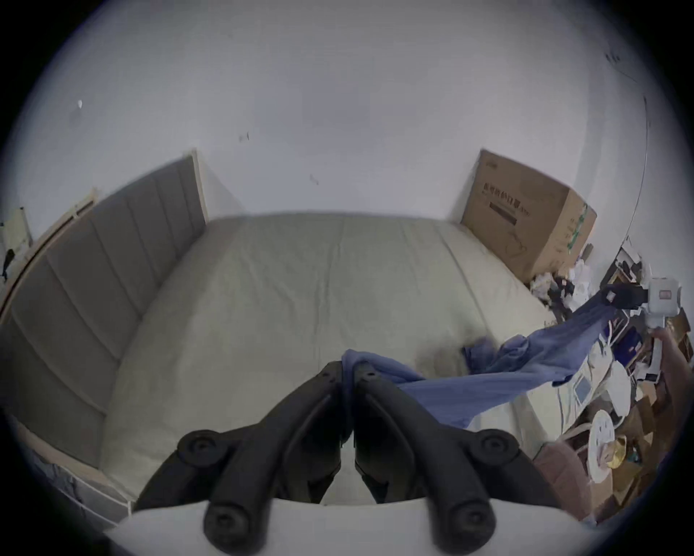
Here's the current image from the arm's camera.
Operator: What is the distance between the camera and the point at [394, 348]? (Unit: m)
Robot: 0.457m
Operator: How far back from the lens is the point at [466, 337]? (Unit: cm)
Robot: 49.0cm
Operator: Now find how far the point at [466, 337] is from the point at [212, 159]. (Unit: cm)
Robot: 123.9cm
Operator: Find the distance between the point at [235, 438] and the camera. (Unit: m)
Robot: 0.049m
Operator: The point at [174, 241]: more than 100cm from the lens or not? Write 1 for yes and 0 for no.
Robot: 0
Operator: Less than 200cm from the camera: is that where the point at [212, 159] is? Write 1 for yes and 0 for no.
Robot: 1
